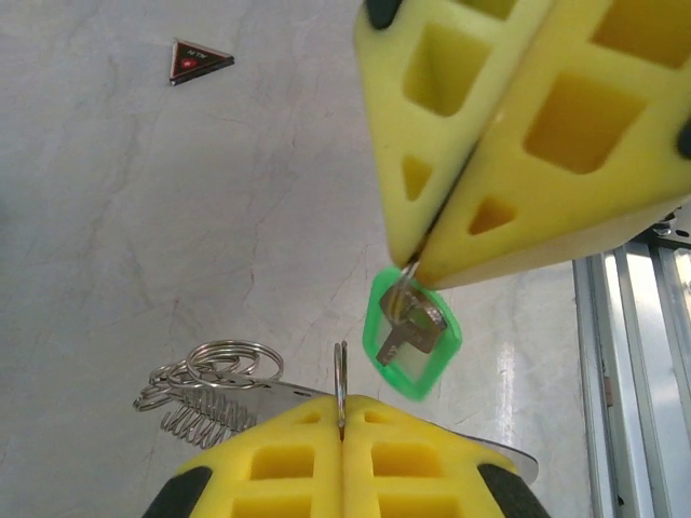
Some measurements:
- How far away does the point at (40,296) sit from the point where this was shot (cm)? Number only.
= 28.7
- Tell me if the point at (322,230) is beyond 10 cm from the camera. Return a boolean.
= true
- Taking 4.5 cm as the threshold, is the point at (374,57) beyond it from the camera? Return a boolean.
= true
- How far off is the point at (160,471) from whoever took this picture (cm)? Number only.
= 23.7
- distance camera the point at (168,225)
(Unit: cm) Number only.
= 32.6
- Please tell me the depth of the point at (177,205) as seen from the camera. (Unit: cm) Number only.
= 33.6
